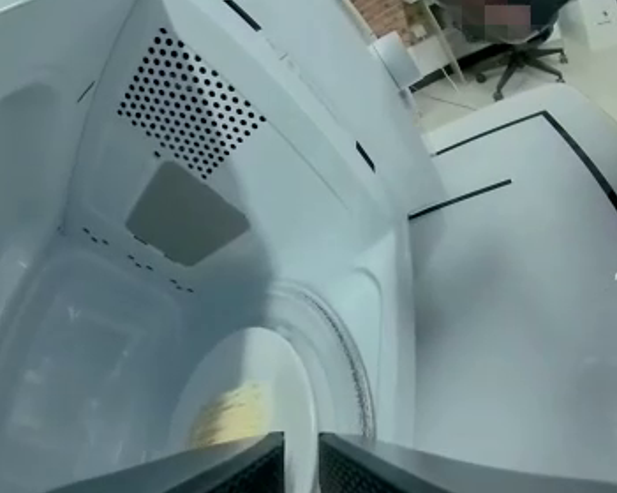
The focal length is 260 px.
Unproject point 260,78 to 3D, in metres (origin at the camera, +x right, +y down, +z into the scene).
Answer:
(-0.021, -0.077, 0.115)

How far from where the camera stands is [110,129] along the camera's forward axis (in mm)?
138

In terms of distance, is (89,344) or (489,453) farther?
(89,344)

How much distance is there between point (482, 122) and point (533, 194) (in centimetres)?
12.7

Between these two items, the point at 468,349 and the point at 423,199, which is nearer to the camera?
the point at 468,349

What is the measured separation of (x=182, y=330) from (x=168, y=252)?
10.8 centimetres

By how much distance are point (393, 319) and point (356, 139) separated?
104mm

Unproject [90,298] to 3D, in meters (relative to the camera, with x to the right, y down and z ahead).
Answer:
(-0.225, 0.044, 0.225)

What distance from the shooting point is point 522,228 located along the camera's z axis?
15.1 centimetres

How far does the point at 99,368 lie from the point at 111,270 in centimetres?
10.8

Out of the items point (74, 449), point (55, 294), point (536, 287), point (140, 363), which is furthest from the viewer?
point (140, 363)

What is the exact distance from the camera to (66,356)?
18.2 cm

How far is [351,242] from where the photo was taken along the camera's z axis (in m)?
0.174

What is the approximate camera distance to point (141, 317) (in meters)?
0.258

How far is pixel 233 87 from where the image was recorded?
118 mm

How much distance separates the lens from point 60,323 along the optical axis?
0.191 meters

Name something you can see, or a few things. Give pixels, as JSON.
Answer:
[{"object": "white plate", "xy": [247, 379]}]

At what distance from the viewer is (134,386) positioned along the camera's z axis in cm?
21.8
